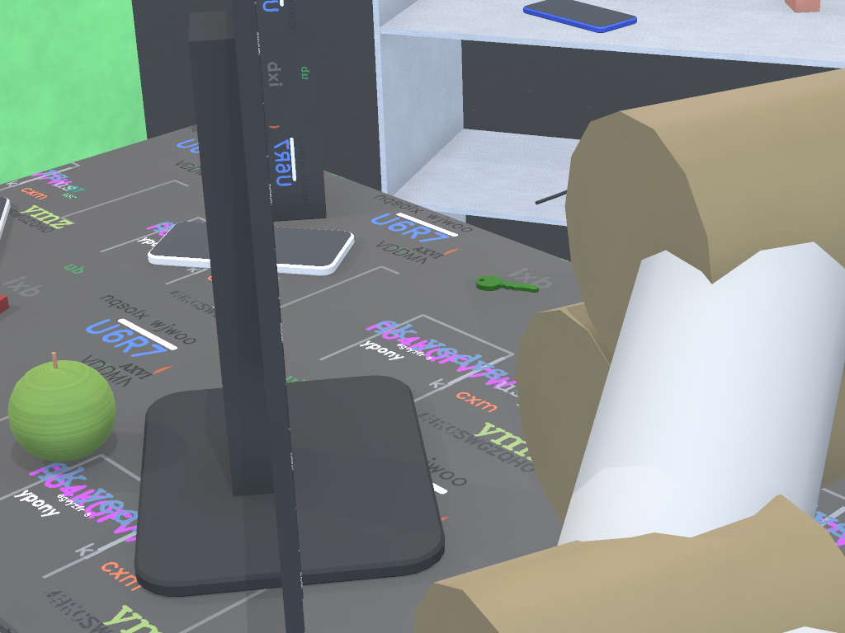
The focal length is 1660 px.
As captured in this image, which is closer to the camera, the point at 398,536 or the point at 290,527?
the point at 290,527

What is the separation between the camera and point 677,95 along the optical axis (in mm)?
3551

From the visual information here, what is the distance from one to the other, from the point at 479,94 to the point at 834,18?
1.454 m

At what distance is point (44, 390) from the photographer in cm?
98.8

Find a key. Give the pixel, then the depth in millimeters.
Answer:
(498, 283), 1223 millimeters

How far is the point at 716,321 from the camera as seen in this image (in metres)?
0.587

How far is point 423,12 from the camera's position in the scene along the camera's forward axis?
231.0 centimetres

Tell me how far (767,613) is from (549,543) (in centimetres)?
41.3

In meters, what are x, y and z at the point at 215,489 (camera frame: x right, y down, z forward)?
(-0.120, 0.101, 0.964)

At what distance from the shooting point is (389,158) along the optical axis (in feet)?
7.691

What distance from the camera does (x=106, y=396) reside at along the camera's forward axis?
100.6 cm

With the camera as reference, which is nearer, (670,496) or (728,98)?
(670,496)

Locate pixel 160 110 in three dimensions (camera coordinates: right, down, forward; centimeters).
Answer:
(-56.4, -44.3, 357.7)

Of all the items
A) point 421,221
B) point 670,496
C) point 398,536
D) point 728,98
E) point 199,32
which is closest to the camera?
point 670,496

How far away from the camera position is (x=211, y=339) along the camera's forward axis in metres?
1.165

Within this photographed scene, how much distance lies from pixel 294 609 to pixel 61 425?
335 millimetres

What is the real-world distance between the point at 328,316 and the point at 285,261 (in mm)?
90

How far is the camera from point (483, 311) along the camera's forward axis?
119.0 cm
